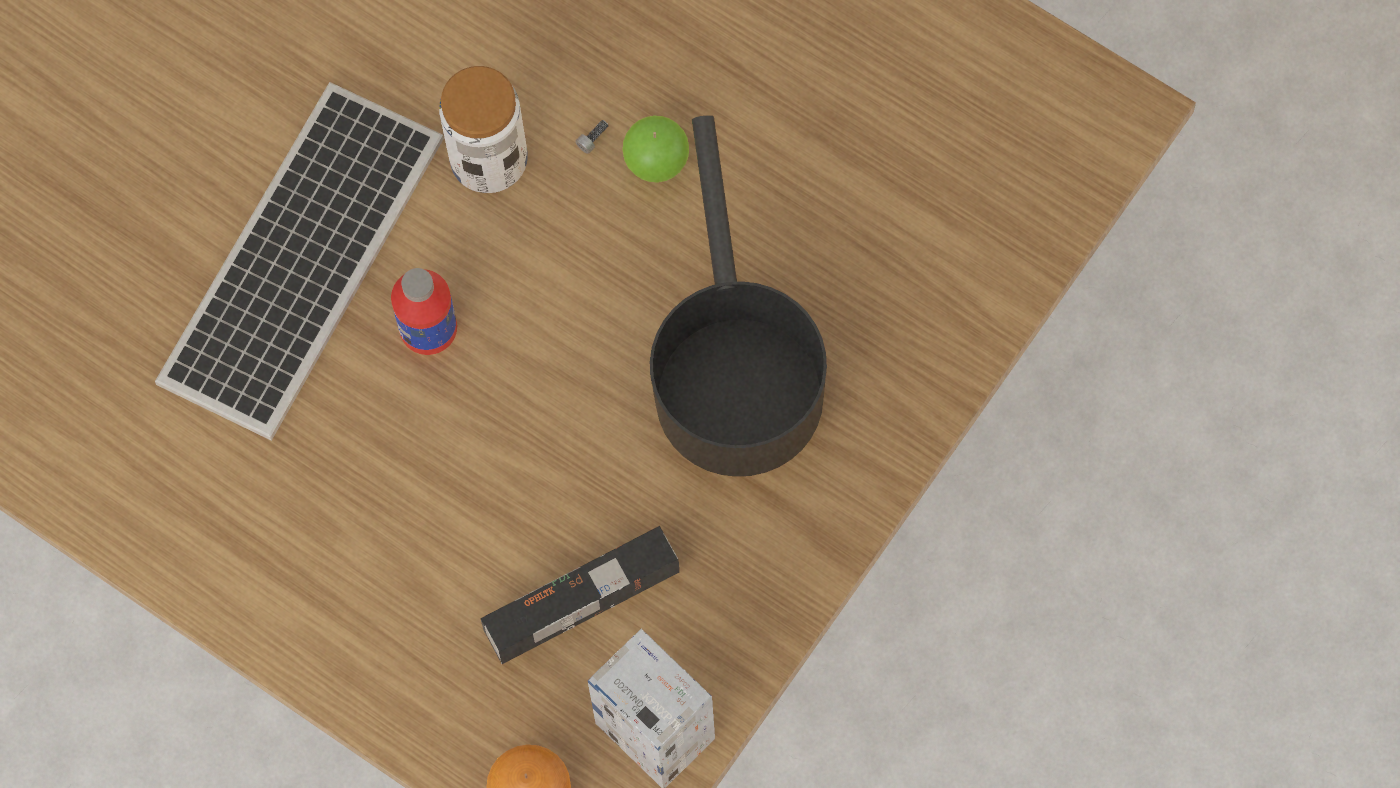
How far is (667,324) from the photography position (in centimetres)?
382.1

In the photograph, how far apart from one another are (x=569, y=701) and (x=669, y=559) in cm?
16.6

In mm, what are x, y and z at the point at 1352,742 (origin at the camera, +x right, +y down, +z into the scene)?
(772, 413, 4688)

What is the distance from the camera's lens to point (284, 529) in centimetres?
385.0

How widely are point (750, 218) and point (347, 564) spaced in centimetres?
53.0

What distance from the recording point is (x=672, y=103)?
399.0cm

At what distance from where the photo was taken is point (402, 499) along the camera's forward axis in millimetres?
3858

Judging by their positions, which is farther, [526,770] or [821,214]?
[821,214]

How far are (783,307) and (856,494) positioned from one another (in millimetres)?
195

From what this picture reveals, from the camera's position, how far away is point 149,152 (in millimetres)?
3985

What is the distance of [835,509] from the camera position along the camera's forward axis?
384.5cm

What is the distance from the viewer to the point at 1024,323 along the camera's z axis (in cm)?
390.4

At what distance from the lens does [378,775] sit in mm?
4701

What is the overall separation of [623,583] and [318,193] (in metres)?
0.518

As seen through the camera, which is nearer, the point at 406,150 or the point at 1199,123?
the point at 406,150

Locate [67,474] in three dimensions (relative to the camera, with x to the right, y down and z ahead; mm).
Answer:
(-619, 79, 3874)

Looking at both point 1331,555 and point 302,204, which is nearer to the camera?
point 302,204
